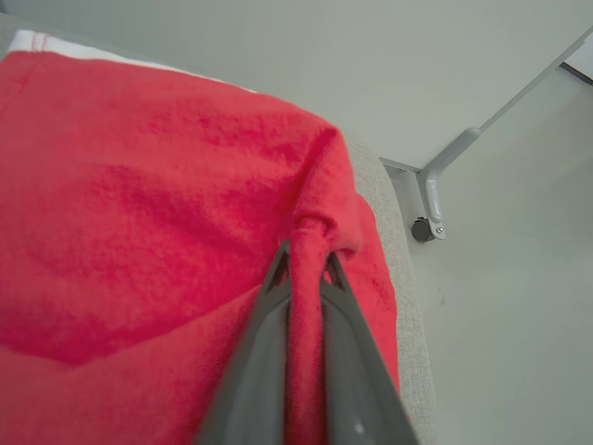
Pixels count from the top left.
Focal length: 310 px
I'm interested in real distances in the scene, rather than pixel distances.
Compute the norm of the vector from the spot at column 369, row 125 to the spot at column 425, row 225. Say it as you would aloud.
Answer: thirty centimetres
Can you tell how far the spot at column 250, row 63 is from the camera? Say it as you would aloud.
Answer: fifty-seven centimetres
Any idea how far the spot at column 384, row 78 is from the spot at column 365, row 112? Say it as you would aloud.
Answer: nine centimetres
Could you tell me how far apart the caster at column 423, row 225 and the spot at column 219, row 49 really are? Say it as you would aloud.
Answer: sixty-two centimetres
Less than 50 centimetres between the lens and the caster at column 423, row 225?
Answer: no
